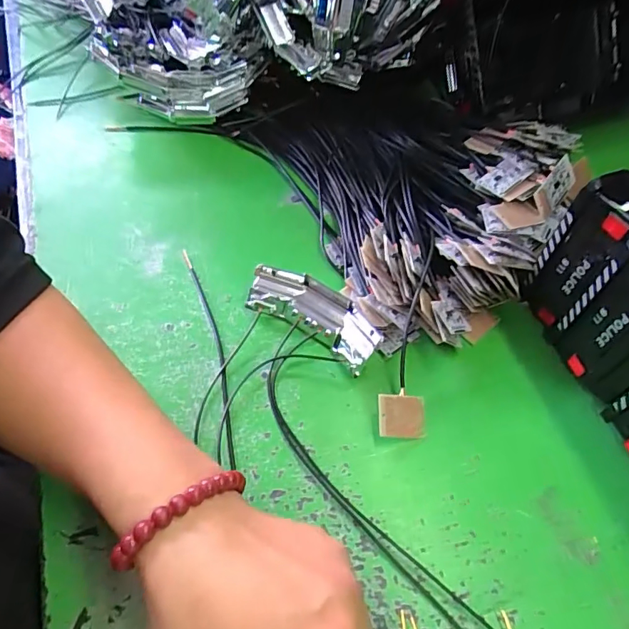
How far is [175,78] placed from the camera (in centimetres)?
43.6

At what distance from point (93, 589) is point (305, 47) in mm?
414

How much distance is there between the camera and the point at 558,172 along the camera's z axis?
34.3 centimetres

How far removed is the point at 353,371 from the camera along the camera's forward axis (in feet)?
1.019

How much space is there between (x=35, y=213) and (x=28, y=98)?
0.165m

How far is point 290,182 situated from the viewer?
422 mm

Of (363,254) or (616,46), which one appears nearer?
(363,254)

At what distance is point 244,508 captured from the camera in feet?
0.687

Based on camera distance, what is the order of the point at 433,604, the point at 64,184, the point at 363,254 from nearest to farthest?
the point at 433,604
the point at 363,254
the point at 64,184

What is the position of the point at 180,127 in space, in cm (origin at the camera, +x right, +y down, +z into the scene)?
(-12.8, -17.9, 45.9)

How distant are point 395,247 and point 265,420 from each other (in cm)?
14.9

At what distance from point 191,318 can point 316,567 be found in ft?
0.645

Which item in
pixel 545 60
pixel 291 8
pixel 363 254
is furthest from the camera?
pixel 545 60

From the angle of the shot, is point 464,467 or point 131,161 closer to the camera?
point 464,467

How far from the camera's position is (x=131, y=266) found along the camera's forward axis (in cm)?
36.6

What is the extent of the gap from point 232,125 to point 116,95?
13.0 cm

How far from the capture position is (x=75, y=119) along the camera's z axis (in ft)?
1.519

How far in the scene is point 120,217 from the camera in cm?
39.7

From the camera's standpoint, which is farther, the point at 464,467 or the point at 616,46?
the point at 616,46

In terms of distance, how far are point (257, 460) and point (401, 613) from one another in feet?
0.362

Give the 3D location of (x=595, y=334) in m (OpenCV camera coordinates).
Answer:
(0.166, 0.012, 0.284)

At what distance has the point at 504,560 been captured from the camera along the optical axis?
0.263 meters

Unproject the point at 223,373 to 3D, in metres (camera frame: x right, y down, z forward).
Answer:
(-0.060, 0.039, 0.316)
